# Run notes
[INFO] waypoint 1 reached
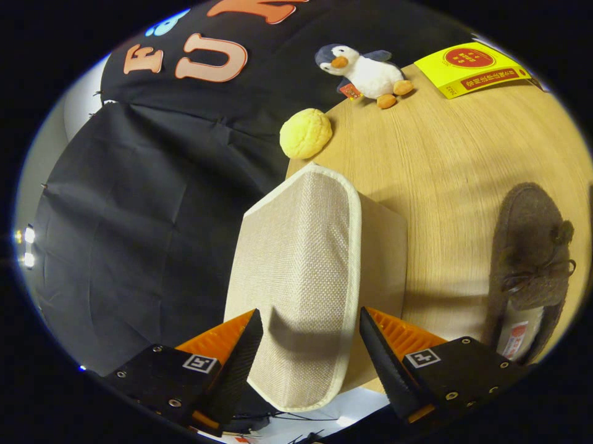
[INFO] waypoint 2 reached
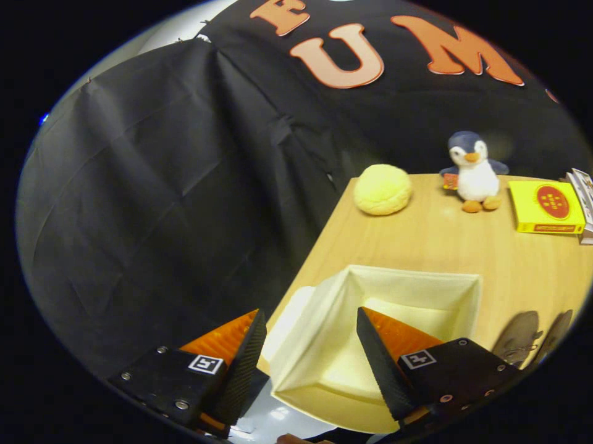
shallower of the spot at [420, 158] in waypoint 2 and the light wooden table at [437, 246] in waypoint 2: light wooden table at [437, 246] in waypoint 2
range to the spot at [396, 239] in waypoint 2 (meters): 0.483
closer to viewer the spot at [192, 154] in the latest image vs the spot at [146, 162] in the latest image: spot at [146, 162] in the latest image
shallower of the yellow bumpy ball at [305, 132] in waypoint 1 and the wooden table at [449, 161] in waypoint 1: wooden table
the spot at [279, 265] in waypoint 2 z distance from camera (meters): 0.990
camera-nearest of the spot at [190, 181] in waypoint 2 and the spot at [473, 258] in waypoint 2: spot at [473, 258] in waypoint 2
